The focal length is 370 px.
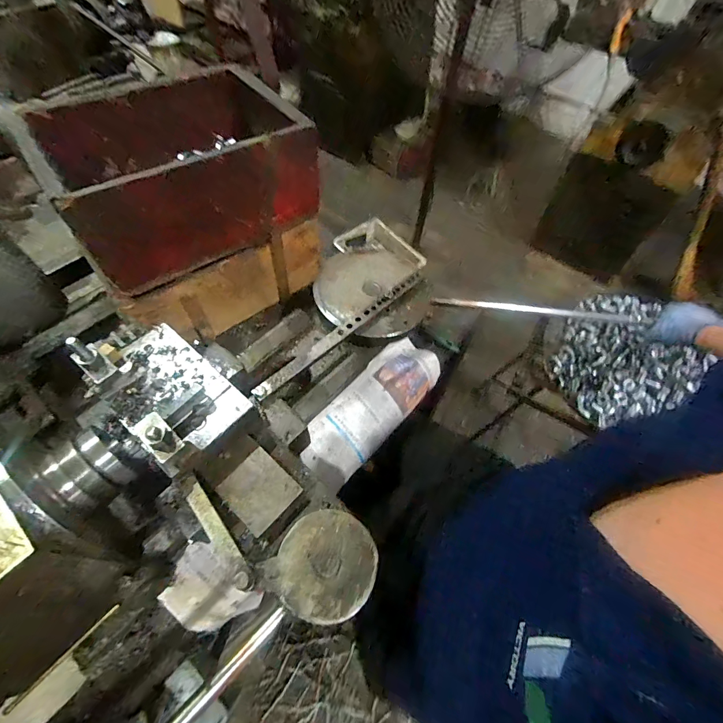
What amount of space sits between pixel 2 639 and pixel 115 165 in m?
0.65

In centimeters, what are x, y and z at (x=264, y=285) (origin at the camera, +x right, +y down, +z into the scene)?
(-18.7, -14.6, 71.4)

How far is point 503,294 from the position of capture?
6.698 ft

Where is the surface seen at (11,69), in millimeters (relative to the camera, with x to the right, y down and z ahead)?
(-787, -658, 838)

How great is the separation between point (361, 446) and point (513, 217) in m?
2.01

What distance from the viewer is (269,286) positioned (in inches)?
28.48

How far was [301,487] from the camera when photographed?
1.412ft

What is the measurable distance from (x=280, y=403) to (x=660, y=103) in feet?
6.08

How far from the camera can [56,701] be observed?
1.431 feet

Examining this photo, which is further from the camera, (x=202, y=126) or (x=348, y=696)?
(x=348, y=696)

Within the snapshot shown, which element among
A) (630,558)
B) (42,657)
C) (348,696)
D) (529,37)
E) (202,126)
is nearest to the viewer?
(630,558)

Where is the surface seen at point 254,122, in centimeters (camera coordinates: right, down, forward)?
(-19.2, -43.2, 67.2)

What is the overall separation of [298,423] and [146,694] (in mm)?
397

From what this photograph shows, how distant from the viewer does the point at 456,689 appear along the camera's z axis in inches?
16.95

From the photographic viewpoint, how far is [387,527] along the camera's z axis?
1.913 ft

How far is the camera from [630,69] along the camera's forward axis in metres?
1.52

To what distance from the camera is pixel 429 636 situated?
48.2cm

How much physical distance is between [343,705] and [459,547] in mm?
826

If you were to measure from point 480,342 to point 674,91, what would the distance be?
1141mm

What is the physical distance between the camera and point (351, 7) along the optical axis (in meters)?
1.93

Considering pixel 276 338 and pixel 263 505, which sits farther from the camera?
pixel 276 338

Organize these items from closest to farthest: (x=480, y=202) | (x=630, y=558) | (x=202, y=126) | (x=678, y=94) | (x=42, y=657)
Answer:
(x=630, y=558) < (x=42, y=657) < (x=202, y=126) < (x=678, y=94) < (x=480, y=202)

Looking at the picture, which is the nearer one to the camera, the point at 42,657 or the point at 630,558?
the point at 630,558
